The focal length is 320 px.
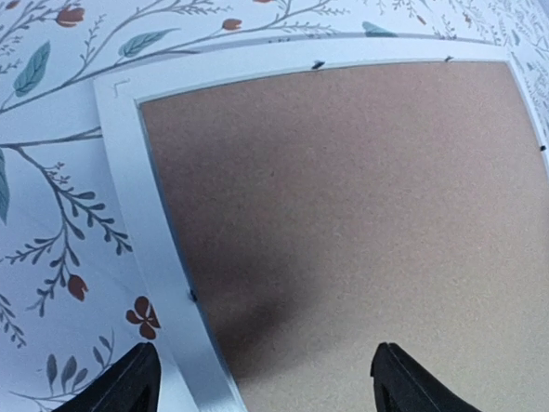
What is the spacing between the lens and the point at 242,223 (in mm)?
123

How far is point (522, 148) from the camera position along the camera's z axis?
20.9 cm

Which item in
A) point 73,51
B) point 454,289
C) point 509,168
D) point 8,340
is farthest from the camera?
point 509,168

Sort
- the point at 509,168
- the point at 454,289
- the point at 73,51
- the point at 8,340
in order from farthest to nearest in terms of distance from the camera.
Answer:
the point at 509,168 > the point at 454,289 > the point at 73,51 > the point at 8,340

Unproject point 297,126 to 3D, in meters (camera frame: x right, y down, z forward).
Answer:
(0.010, -0.035, 0.136)

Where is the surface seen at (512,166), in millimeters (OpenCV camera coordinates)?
(184, -29, 196)

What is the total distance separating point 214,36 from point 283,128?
0.202 feet

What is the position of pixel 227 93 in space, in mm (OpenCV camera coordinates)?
(-20, -48, 127)

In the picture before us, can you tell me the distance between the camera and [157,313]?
0.341 feet

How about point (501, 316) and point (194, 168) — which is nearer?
point (194, 168)

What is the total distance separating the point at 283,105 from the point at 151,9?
86 mm

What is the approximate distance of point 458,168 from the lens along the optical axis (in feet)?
0.56

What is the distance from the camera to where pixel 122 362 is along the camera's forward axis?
76mm

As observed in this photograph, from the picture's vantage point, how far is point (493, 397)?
16.1cm

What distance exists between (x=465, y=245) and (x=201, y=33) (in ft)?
0.61

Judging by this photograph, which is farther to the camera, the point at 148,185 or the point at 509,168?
the point at 509,168

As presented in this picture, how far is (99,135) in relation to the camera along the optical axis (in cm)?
11.8

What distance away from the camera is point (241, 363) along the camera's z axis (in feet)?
0.38

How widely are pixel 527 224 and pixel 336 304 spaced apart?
18.4 centimetres

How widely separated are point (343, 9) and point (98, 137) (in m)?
0.16

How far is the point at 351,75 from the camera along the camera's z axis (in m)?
0.15

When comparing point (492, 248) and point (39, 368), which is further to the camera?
point (492, 248)

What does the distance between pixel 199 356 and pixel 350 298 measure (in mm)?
68
